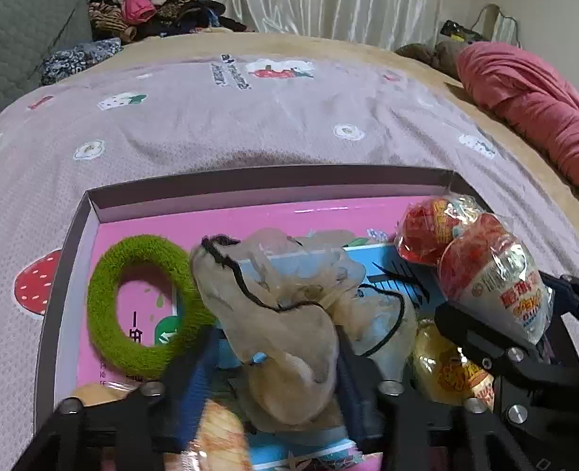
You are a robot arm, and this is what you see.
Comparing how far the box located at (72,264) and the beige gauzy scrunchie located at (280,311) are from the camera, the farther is the box.
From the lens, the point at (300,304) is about 106 millimeters away.
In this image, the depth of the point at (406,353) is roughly 111 millimeters.
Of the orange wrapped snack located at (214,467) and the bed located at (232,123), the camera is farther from the bed.
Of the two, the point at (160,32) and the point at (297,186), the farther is the point at (160,32).
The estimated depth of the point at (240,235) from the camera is 185 millimeters.
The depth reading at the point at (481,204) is 211 millimeters.
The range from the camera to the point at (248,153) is 233 millimeters.
